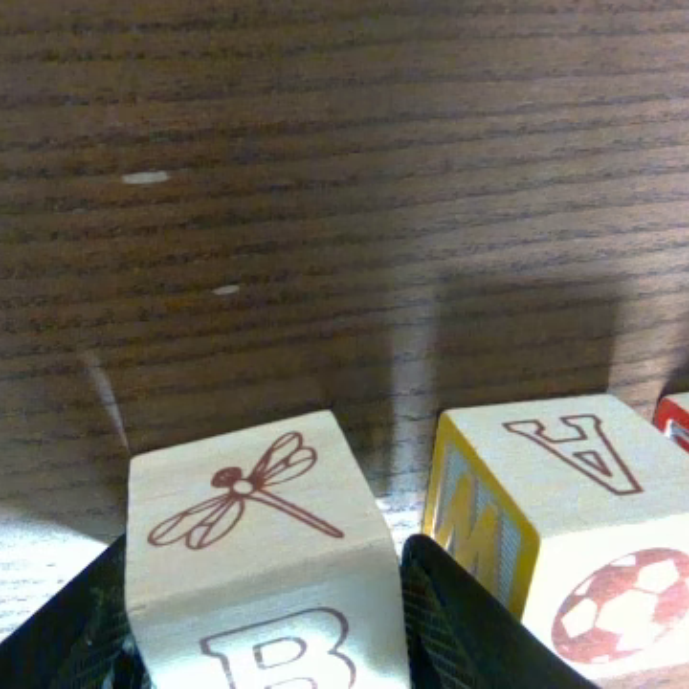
* **distance from camera to the dragonfly block at x=265, y=603:** 2.7 in
